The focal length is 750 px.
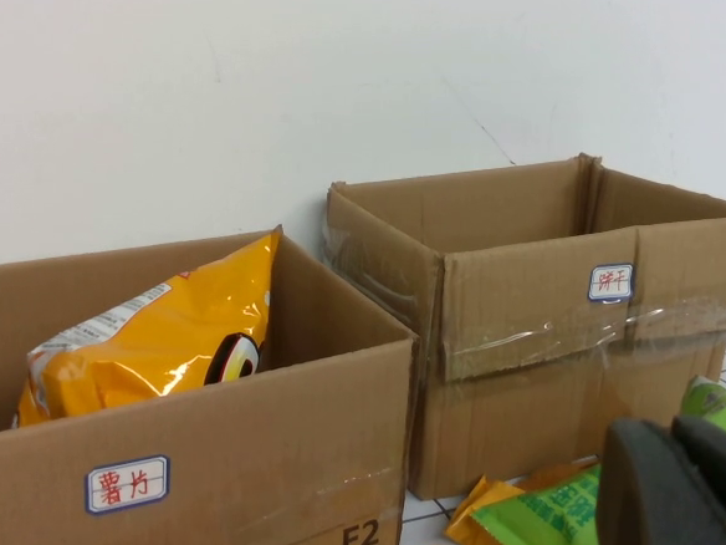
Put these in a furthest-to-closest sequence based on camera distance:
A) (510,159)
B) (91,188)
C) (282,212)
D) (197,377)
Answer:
(510,159), (282,212), (91,188), (197,377)

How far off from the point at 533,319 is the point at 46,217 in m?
0.34

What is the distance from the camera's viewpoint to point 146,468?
35.9 centimetres

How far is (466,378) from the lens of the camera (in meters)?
0.50

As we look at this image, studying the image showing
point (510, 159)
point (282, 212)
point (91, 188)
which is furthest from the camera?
point (510, 159)

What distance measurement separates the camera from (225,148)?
0.56 m

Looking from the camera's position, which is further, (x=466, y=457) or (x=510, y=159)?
(x=510, y=159)

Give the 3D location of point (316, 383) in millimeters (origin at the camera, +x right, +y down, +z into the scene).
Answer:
(-25, 59, 399)

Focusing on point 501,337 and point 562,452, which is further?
point 562,452

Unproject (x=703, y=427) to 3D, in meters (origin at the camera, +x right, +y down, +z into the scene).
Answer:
(0.048, 0.022, 0.106)

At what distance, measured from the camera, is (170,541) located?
1.251 feet

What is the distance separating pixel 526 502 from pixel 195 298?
0.25 meters

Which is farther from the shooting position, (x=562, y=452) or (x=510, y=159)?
(x=510, y=159)

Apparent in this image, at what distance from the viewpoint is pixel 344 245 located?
564 millimetres

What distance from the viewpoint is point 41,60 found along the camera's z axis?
1.603 ft

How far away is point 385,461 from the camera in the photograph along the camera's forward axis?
452 mm

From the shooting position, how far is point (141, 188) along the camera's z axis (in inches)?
21.43

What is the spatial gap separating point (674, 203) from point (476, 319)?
234mm

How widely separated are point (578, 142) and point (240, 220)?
337mm

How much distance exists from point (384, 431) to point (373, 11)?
32.2 centimetres

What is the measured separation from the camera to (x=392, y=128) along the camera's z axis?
2.032 ft

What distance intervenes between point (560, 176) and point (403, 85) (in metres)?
0.17

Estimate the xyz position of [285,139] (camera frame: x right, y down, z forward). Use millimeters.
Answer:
(-60, -102, 581)
